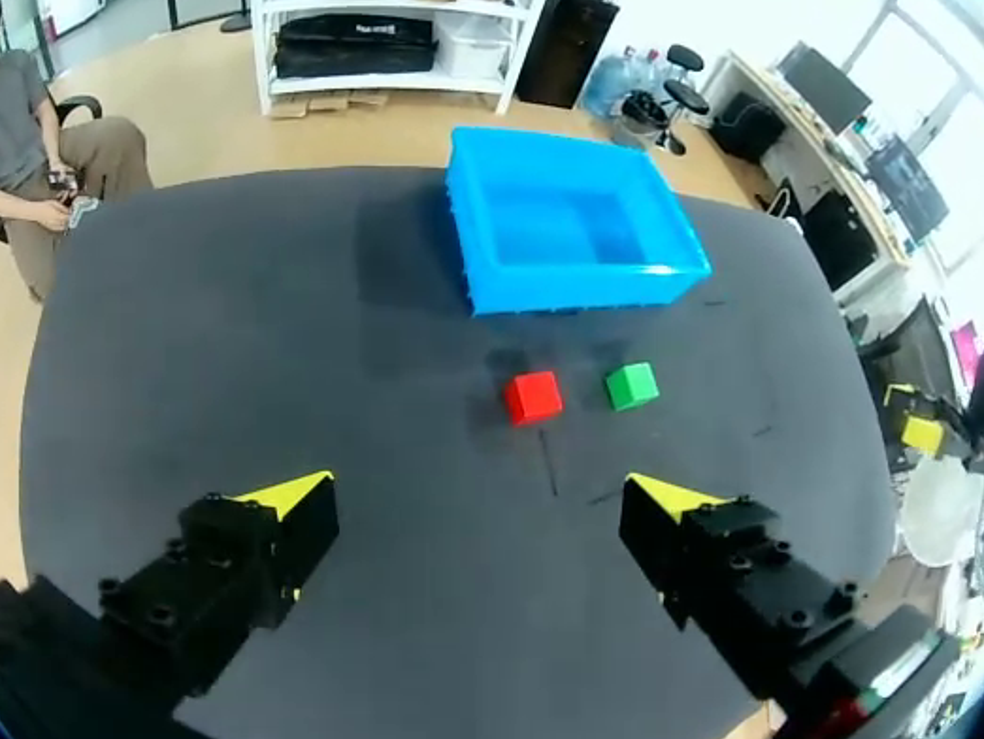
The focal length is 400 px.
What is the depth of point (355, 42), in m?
1.247
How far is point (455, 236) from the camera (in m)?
0.360
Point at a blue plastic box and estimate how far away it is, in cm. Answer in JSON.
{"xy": [570, 223], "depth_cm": 39.7}
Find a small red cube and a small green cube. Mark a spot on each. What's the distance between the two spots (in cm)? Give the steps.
Small red cube: pixel (532, 393), depth ≈ 27.6 cm
Small green cube: pixel (634, 383), depth ≈ 29.8 cm
Offset across the image ≈ 8.6 cm
Depth offset = 29.8 - 27.6 = 2.2 cm
Distance = √(offset across the image² + depth offset²) = √(8.6² + 2.2²) = 8.9 cm
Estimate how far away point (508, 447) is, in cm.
28.3
